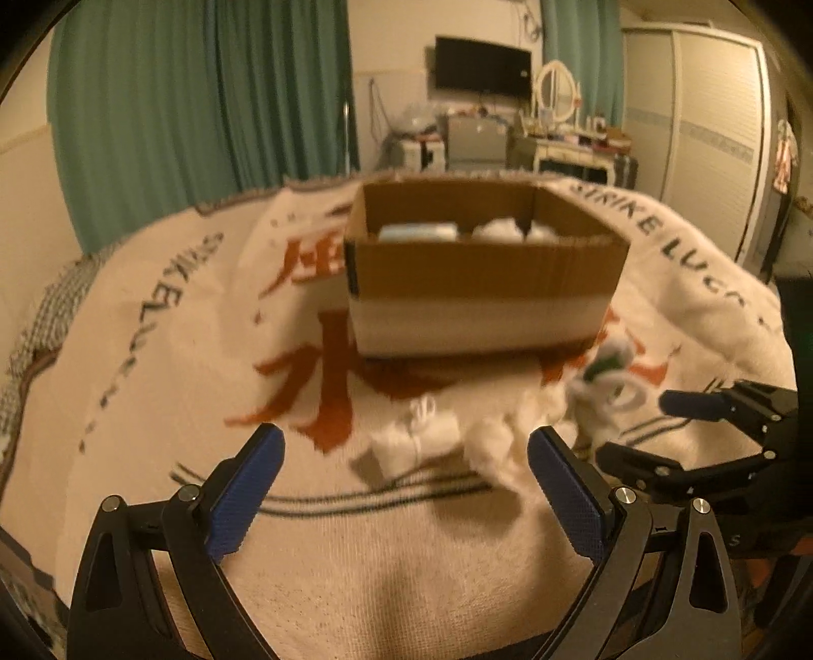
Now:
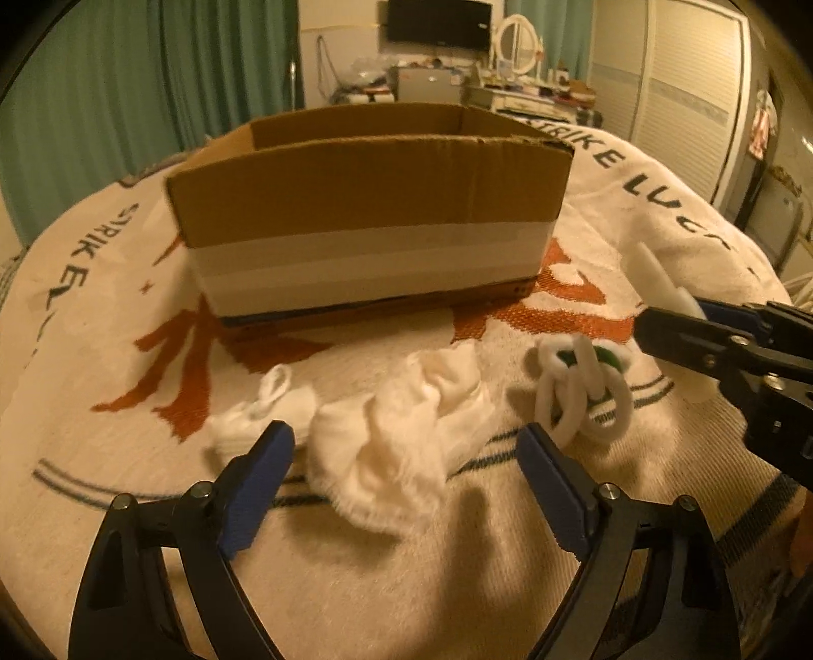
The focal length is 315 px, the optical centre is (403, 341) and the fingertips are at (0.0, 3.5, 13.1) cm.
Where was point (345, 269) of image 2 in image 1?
[475, 328]
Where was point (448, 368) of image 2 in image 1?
[552, 400]
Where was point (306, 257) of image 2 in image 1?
[449, 317]
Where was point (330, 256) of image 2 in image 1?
[466, 318]
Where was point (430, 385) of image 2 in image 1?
[542, 410]
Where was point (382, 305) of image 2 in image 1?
[492, 353]
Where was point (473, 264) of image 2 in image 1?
[557, 327]
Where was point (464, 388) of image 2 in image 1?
[560, 413]
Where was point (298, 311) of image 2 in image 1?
[432, 355]
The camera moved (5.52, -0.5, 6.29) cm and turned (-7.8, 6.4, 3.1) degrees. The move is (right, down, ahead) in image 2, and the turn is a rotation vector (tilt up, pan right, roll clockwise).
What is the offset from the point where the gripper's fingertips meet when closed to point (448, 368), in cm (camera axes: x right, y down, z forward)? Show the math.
Match in image 1: (552, 400)
Lens distortion: too large to triangulate
Depth ~ 13.5 cm
Right of the camera = (x - centre x) * depth / focal length = (448 - 403) * 13.5 / 315 = 1.9 cm
Down from the camera = (y - centre y) * depth / focal length = (368 - 341) * 13.5 / 315 = 1.2 cm
From the fingertips = (right, down, depth) - fingertips = (1.9, 1.2, 13.5) - (0.0, 3.5, 13.1) = (1.9, -2.3, 0.4) cm
Between the fingers? no
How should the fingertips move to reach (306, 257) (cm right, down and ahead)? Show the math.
Match in image 1: (449, 317)
Lens distortion: too large to triangulate
Depth ~ 14.3 cm
Right of the camera ~ -4.7 cm
Down from the camera ~ -4.1 cm
From the fingertips = (right, down, depth) - fingertips = (-4.7, -4.1, 14.3) - (0.0, 3.5, 13.1) = (-4.7, -7.6, 1.2) cm
Between the fingers? no
